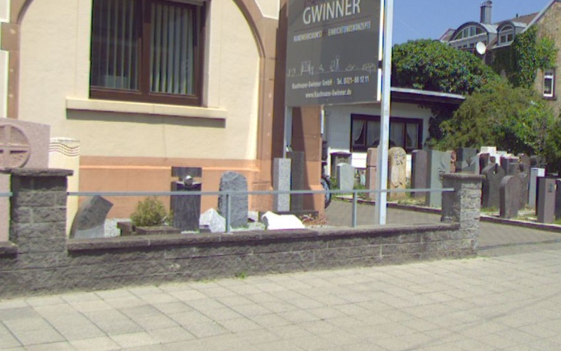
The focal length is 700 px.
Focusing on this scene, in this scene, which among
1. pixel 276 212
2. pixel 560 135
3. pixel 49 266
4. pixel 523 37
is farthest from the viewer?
pixel 523 37

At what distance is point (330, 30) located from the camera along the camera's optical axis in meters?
9.71

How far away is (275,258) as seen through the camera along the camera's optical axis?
7.51 metres

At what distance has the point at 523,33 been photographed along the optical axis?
1859 inches

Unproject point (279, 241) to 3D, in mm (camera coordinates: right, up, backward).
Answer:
(-7, -673, -7513)

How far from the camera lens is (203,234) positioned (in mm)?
7032

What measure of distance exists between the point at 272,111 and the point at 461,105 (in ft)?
45.2

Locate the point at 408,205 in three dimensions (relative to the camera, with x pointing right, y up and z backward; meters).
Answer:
(2.83, -0.63, -15.46)

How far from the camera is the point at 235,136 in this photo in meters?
10.8

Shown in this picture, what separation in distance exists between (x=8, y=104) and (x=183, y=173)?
7.59ft

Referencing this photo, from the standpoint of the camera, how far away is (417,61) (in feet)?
78.6

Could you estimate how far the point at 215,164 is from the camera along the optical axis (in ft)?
34.8

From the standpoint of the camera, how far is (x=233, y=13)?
35.0ft

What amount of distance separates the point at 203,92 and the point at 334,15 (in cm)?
229

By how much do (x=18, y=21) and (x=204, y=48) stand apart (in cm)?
271

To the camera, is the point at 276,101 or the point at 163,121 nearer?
the point at 163,121

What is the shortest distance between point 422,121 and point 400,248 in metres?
15.9

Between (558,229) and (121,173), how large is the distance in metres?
7.71

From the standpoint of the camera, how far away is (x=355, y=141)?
26975 mm

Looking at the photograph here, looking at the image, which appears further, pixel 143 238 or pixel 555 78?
pixel 555 78

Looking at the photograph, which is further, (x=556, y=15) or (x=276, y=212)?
(x=556, y=15)

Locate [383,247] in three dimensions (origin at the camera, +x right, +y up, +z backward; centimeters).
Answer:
(122, -82, -836)

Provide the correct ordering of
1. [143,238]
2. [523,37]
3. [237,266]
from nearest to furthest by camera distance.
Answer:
[143,238]
[237,266]
[523,37]
